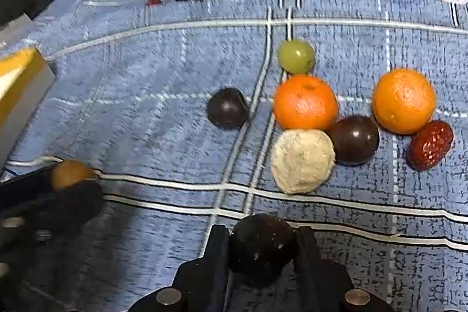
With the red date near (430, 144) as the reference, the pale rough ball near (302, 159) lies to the left in the picture.
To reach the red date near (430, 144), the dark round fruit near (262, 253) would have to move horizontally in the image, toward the right.
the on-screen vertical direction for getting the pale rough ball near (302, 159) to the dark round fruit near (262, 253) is down
